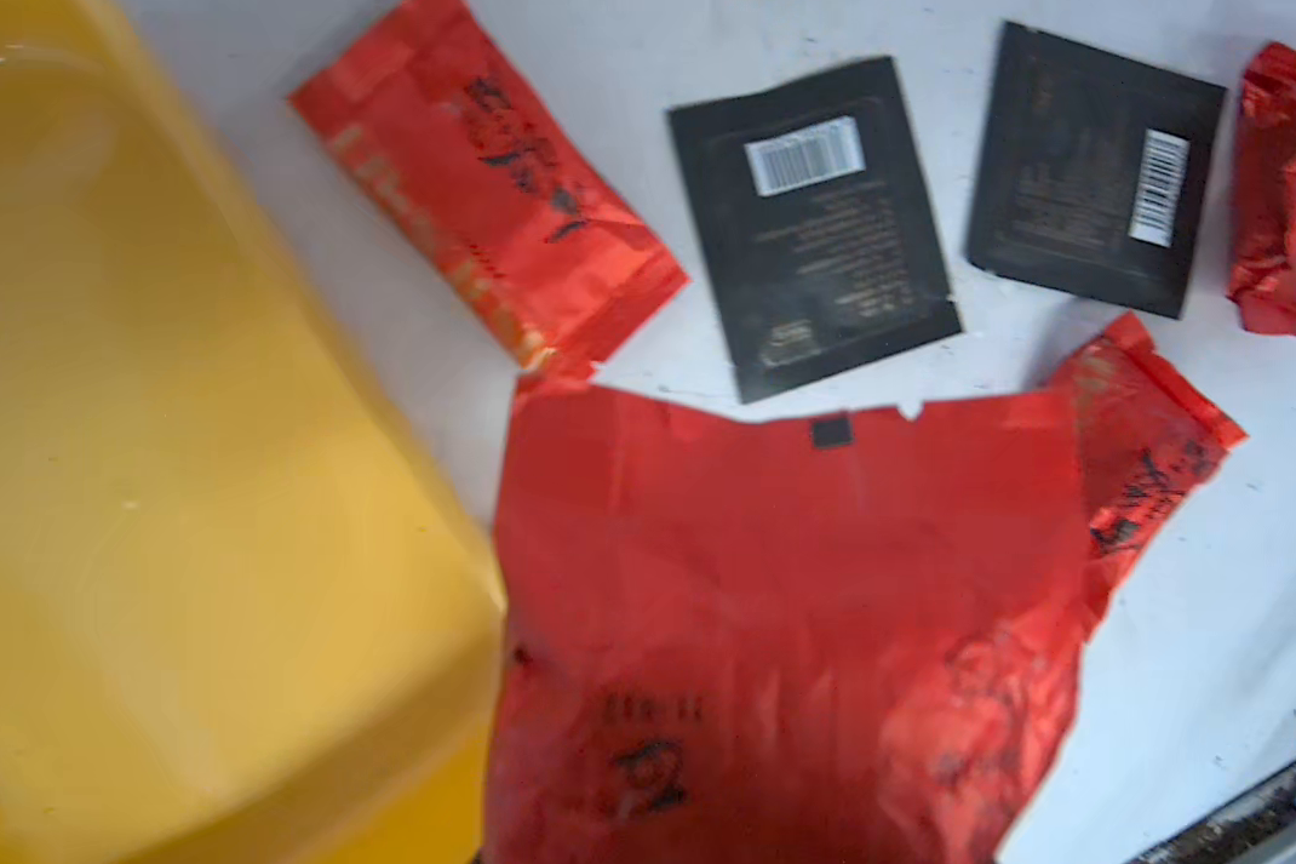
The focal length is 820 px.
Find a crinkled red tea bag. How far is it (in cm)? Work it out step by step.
Location: (425, 112)
Opposite edges: (420, 248), (562, 133)
Size in the image = √((562 − 420)² + (248 − 133)²) = 183 px
Physical size ≈ 5.0 cm
Distance = focal length × physical size / size in the image = 820 × 5.0 / 183 = 22.4 cm
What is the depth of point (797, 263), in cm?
26.2
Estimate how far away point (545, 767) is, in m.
0.068
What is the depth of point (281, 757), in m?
0.237
